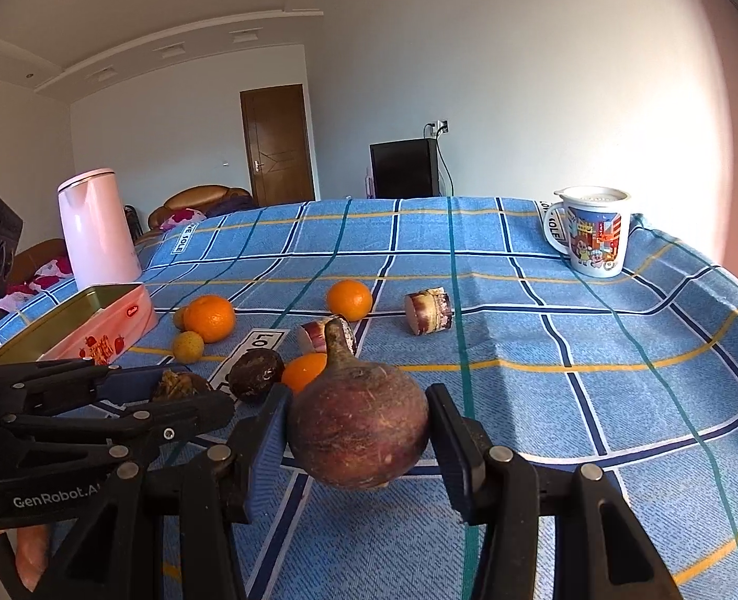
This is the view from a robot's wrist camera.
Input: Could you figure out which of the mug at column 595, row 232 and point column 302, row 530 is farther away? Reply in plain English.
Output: The mug at column 595, row 232 is the farther one.
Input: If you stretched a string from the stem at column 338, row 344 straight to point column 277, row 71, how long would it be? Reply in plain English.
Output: I get 191.6 inches.
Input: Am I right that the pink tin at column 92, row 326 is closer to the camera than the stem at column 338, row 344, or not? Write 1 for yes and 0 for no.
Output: 0
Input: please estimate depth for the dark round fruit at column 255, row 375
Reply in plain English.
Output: Somewhere near 7.1 inches.
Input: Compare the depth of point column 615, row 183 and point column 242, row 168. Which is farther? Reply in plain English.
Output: Point column 242, row 168 is more distant.
